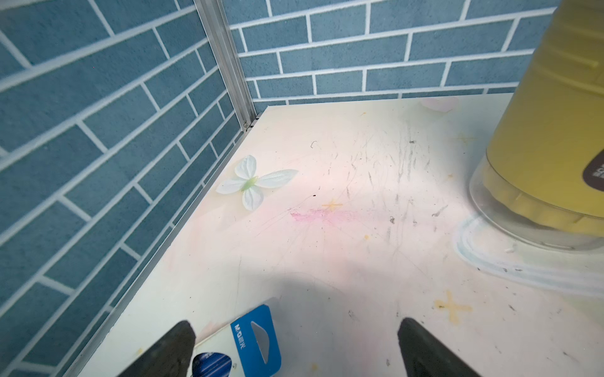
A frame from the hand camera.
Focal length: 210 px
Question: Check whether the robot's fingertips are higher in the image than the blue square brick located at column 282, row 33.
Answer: No.

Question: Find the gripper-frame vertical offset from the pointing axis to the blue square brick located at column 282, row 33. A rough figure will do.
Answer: The gripper should go 0.17 metres up.

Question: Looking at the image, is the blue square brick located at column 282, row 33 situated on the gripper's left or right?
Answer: From what I can see, left.

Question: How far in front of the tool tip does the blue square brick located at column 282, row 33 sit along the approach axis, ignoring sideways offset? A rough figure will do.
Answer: 0.39 metres forward.

